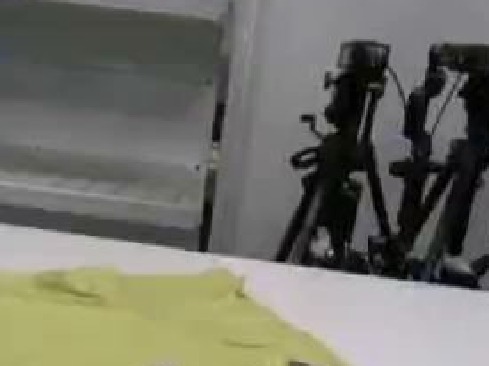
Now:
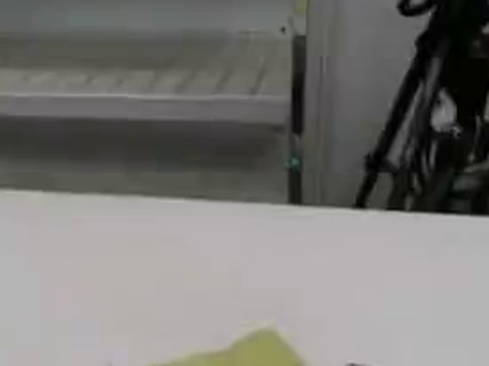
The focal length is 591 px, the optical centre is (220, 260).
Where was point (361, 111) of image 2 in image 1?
[256, 244]
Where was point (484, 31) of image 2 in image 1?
[350, 176]
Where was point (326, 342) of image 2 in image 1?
[224, 314]
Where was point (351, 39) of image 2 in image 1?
[251, 185]
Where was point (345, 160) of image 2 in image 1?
hidden
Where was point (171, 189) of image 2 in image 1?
hidden
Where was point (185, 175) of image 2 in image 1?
hidden
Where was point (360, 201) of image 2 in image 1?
hidden
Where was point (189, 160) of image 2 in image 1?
hidden
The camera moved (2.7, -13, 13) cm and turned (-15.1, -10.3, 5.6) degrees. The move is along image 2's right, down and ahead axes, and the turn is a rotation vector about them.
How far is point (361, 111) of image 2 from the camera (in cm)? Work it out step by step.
In image 1: (256, 244)
Lens distortion: small
Corrected for the turn = (256, 244) rotated by (15.1, 10.3, -5.6) degrees = (360, 71)
Disparity in y = 71 − 111 = -40 px
Pixels from centre = 71 − 260 = -189 px
Depth = (focal length × move down − pixels from centre × move ahead) ÷ disparity = (591 × (-13) − (-189) × 13) ÷ (-40) = (-7683 − (-2457)) ÷ (-40) = -5226 ÷ (-40) = 130.7 cm
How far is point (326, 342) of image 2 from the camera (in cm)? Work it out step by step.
In image 1: (224, 314)
Lens distortion: small
Corrected for the turn = (224, 314) rotated by (15.1, 10.3, -5.6) degrees = (330, 150)
Disparity in y = 150 − 342 = -192 px
Pixels from centre = 150 − 260 = -110 px
Depth = (focal length × move down − pixels from centre × move ahead) ÷ disparity = (591 × (-13) − (-110) × 13) ÷ (-192) = (-7683 − (-1430)) ÷ (-192) = -6253 ÷ (-192) = 32.6 cm
